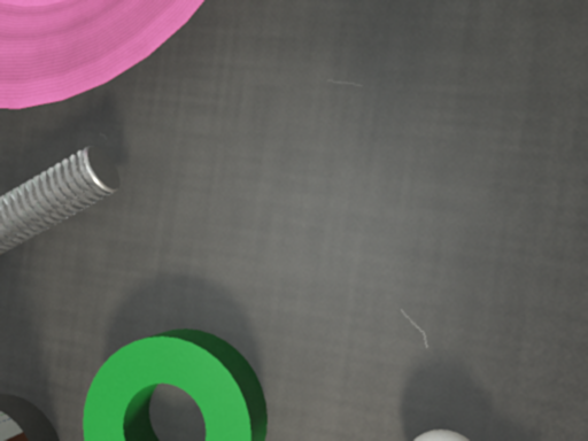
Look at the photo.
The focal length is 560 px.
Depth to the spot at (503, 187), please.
around 19.1cm
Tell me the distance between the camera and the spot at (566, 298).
around 18.5cm
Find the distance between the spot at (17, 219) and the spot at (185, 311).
around 7.2cm
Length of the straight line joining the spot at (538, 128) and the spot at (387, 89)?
around 5.2cm
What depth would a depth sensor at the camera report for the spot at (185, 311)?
around 21.8cm
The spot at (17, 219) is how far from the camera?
around 21.3cm
